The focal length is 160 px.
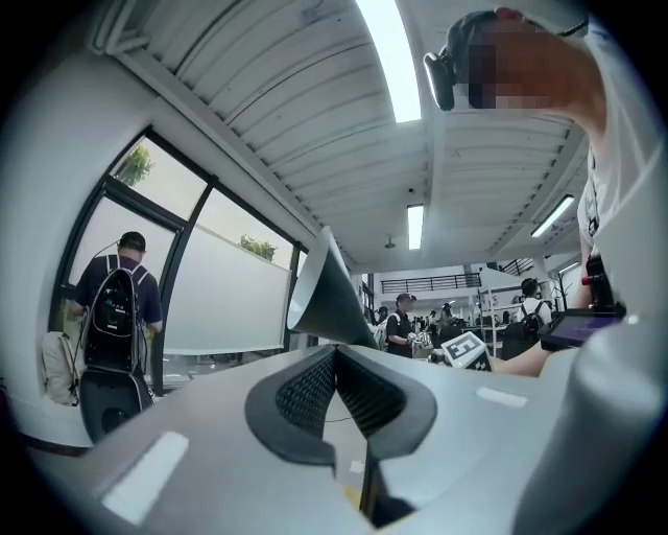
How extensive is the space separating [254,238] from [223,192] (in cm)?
70.4

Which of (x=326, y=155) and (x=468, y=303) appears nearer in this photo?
(x=326, y=155)

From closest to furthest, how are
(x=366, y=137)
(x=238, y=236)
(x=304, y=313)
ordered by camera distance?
(x=304, y=313)
(x=366, y=137)
(x=238, y=236)

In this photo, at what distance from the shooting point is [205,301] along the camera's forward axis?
1.315m

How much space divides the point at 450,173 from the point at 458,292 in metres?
4.774

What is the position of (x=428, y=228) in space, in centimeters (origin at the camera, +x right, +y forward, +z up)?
(160.6, 235.1, 66.5)

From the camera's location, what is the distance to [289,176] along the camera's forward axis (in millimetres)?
1805

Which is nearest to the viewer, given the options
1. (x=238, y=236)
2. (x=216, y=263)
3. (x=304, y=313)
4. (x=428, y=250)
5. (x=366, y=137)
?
(x=304, y=313)

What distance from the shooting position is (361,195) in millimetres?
2081

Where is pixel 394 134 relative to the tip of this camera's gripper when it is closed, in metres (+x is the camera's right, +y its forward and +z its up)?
(0.596, 1.099, 1.364)

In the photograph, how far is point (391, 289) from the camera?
5277 millimetres

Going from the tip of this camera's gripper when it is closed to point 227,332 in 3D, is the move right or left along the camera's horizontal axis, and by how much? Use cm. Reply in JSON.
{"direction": "left", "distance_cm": 117.1}

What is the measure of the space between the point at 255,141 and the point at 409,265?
402.9cm

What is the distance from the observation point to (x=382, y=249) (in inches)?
139.05

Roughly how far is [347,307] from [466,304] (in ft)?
21.582

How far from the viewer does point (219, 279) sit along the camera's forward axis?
4.903 feet

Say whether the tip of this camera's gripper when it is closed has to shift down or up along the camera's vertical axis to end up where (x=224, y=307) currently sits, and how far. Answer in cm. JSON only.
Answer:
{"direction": "down", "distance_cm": 38.2}

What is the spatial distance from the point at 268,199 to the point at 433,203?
2161mm

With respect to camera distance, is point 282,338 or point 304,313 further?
point 282,338

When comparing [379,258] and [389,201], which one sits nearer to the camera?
[389,201]

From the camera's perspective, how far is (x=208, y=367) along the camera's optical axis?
4.003 ft

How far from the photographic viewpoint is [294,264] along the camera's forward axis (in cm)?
264.9

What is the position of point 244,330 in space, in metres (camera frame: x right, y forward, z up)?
(-1.064, 1.703, -0.764)

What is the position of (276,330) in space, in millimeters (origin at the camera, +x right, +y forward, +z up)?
(-830, 2171, -929)

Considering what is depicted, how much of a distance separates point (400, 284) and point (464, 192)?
3.945 metres

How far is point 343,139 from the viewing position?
1.327 m

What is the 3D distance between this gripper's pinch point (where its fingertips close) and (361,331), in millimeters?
106
